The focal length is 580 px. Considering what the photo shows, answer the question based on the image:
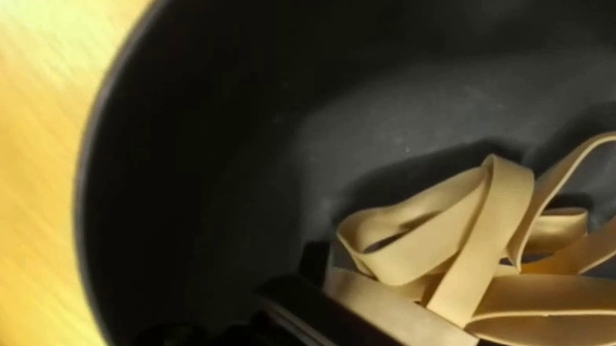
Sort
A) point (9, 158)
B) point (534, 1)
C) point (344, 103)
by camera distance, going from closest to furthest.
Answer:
point (534, 1) → point (344, 103) → point (9, 158)

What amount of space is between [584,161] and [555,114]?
19mm

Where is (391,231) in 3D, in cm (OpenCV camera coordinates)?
(2.5, 1.7, 17.1)

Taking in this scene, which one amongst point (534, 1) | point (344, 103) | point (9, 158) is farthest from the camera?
point (9, 158)

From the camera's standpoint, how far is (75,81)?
0.168m

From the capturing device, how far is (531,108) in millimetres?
159

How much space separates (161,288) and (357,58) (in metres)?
0.075

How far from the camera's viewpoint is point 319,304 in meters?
0.112

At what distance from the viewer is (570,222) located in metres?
0.170

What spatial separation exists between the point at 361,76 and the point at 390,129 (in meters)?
0.019

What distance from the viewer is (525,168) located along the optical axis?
6.36 inches

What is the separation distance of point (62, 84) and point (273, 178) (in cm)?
6.3

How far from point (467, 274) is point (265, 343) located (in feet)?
0.244

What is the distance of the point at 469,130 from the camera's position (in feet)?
0.538

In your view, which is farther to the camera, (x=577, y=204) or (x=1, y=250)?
(x=1, y=250)

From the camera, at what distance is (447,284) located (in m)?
0.162

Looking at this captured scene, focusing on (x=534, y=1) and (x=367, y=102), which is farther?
(x=367, y=102)

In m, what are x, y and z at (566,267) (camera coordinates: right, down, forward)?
(0.080, 0.029, 0.170)

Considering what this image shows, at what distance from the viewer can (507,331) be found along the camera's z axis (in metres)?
0.168

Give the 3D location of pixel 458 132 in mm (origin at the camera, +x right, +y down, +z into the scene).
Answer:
(44, -12, 164)

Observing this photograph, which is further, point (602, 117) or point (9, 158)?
point (9, 158)

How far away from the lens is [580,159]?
16.0cm

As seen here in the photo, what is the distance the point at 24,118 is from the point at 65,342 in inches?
3.66
